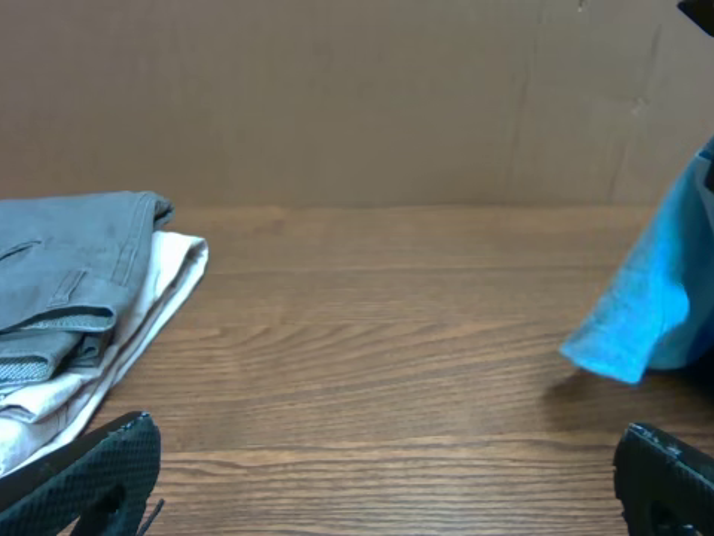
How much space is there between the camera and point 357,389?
1.106 ft

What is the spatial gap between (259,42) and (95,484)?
508 millimetres

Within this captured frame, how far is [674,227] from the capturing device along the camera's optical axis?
0.237m

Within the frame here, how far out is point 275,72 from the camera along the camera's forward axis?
0.524 meters

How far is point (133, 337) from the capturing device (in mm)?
362

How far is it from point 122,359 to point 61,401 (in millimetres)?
61

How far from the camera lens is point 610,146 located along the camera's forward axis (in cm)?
57.7

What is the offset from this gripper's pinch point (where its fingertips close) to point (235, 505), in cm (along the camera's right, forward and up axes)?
(-7.1, 16.9, -9.4)

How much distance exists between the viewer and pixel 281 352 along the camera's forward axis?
0.373 m

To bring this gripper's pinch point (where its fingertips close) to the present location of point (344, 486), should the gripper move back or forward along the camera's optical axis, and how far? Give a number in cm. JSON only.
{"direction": "forward", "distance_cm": 17.7}

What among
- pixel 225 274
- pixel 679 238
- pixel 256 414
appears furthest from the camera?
pixel 225 274

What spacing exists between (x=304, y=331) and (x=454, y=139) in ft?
1.021

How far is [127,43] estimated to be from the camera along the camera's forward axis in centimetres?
50.6

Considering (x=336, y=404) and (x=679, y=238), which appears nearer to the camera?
(x=679, y=238)

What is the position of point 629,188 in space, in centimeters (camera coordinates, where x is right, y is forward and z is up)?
(35.9, 60.8, 10.5)

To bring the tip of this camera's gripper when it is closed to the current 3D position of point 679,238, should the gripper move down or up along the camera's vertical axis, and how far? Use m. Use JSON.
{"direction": "up", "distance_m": 0.049}

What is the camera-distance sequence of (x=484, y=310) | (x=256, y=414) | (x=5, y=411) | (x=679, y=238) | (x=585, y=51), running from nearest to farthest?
(x=679, y=238) < (x=5, y=411) < (x=256, y=414) < (x=484, y=310) < (x=585, y=51)

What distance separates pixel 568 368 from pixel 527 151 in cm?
32.0

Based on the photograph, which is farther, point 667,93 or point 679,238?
point 667,93

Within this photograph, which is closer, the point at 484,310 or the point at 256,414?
the point at 256,414

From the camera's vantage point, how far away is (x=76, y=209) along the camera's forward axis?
0.415m

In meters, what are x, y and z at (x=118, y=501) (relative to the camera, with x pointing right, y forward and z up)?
(-0.041, 0.086, -0.040)

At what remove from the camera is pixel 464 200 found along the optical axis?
0.612 meters

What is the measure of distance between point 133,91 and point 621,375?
0.535 m

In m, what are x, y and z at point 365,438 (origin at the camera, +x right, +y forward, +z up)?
(0.006, 0.301, -0.106)

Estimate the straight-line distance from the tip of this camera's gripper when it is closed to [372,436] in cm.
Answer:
21.8

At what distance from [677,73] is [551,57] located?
0.517 feet
